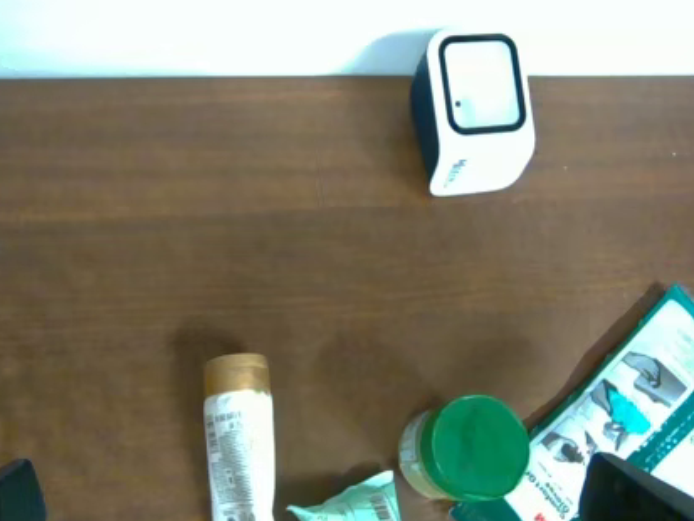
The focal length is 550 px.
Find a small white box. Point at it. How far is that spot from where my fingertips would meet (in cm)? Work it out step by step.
Where the fingertips would meet: pixel (311, 488), depth ≈ 9.5 cm
Small white box: pixel (473, 116), depth ≈ 46.1 cm
Forward = object depth - fingertip depth = 46.1 - 9.5 = 36.6 cm
Right of the fingertips ≈ 13.3 cm
Down from the fingertips ≈ -18.5 cm
Distance = √(forward² + right² + down²) = √(36.6² + 13.3² + (-18.5)²) = 43.1 cm
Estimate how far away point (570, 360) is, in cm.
47.0
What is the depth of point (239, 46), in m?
0.499
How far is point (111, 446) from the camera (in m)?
0.400
